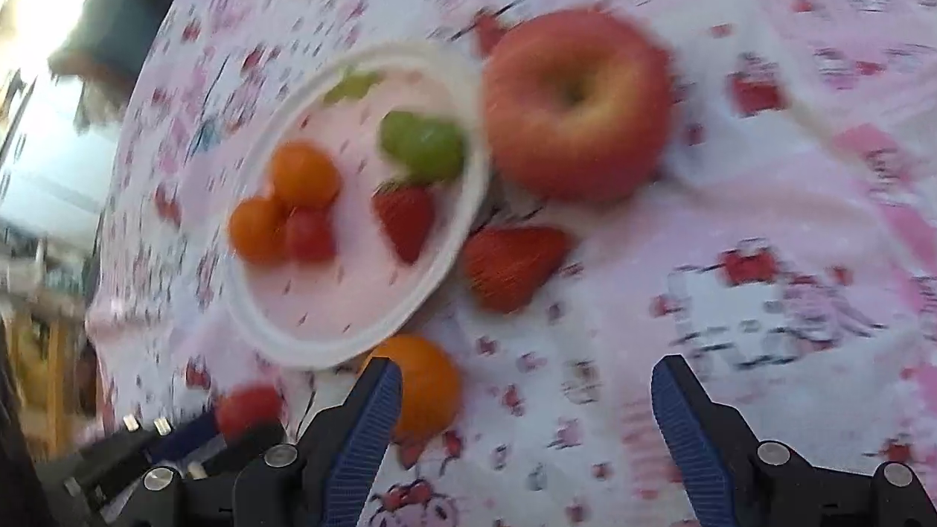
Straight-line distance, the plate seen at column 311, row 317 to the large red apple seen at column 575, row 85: 19 centimetres.
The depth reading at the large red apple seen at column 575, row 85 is 16 centimetres.
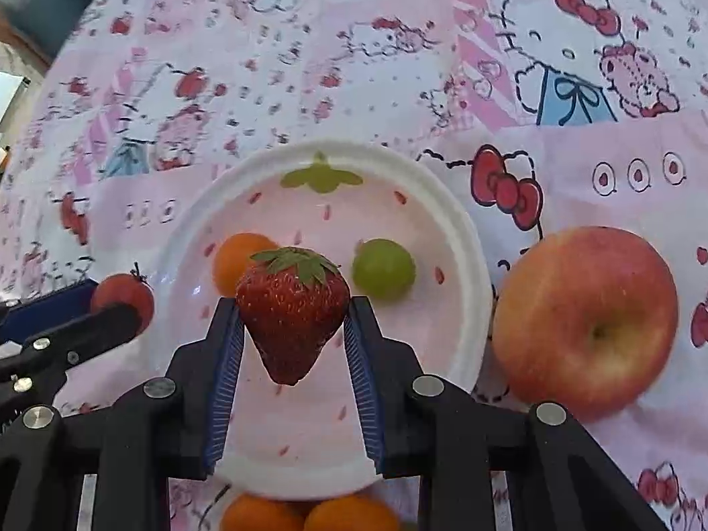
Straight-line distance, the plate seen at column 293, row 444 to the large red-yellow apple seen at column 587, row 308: 15 centimetres.
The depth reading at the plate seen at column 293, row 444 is 19 centimetres.
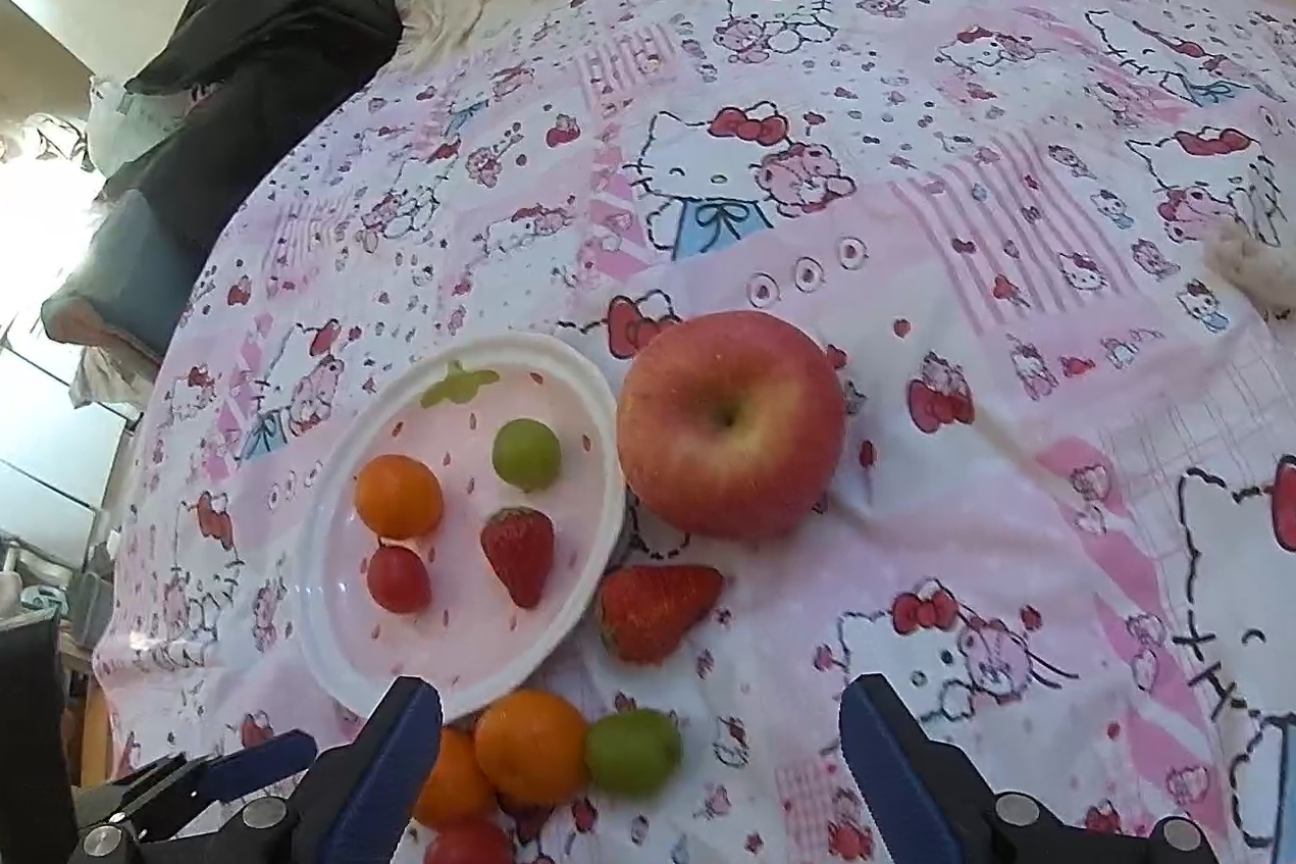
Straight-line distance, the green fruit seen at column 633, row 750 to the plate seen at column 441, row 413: 22 centimetres.
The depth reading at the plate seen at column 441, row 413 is 33 centimetres.
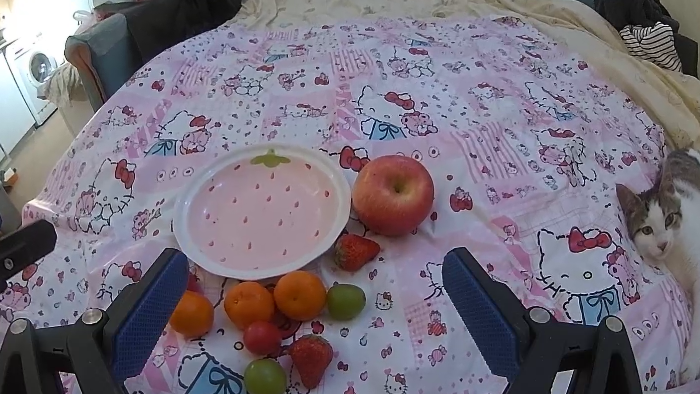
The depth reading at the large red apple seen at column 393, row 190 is 29 centimetres.
